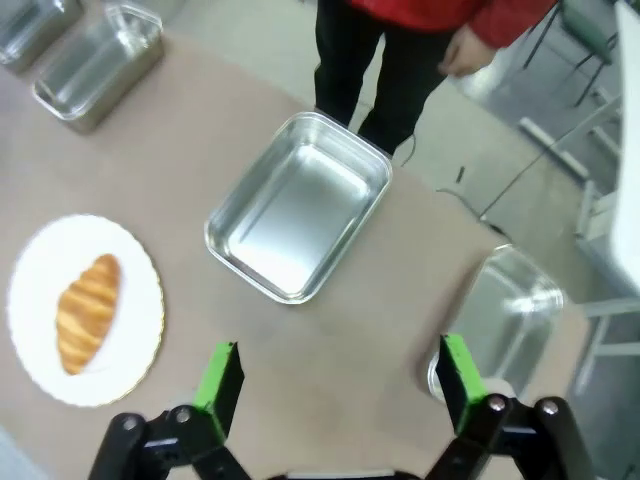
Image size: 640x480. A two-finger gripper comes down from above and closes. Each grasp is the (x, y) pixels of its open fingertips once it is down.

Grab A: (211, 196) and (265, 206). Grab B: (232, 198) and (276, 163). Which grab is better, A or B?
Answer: A

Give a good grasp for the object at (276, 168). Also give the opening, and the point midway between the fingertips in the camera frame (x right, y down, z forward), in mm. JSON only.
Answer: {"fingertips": [[259, 140], [282, 181]], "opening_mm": 58, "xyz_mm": [-55, -95, 387]}

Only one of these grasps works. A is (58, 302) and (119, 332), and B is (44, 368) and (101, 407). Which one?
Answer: A

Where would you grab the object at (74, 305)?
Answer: [[65, 285], [123, 306]]

